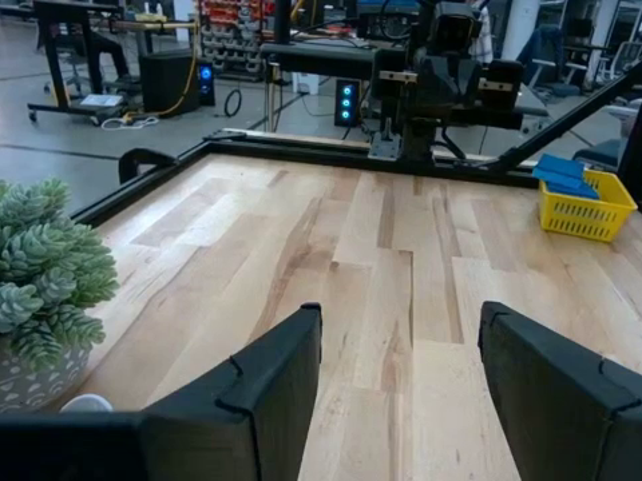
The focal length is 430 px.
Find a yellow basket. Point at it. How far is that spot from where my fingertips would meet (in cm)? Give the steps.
Where the fingertips would meet: pixel (405, 320), depth ≈ 11.0 cm
Yellow basket: pixel (577, 215), depth ≈ 55.8 cm
Ahead = object depth - fingertip depth = 55.8 - 11.0 = 44.8 cm
Right of the fingertips ≈ 26.4 cm
Down from the fingertips ≈ -5.7 cm
Total distance = √(ahead² + right² + down²) = √(44.8² + 26.4² + (-5.7)²) = 52.3 cm
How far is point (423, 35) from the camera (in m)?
0.614
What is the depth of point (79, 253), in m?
0.256
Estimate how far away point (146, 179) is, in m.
0.596
